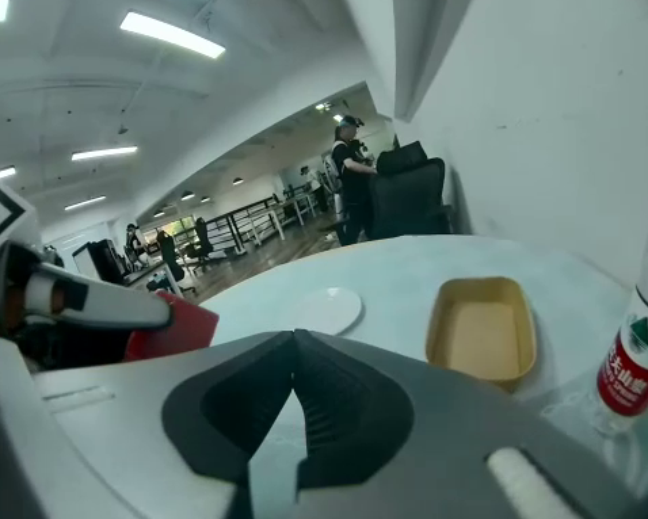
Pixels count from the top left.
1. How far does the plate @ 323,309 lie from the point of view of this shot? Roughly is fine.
0.4 metres.
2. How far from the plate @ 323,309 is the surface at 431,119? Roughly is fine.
1.5 metres.
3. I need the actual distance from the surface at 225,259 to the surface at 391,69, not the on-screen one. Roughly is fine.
4.5 metres.
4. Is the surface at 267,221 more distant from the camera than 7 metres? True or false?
False.
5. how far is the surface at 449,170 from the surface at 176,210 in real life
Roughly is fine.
5.6 metres.
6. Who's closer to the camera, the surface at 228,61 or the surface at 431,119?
The surface at 431,119.
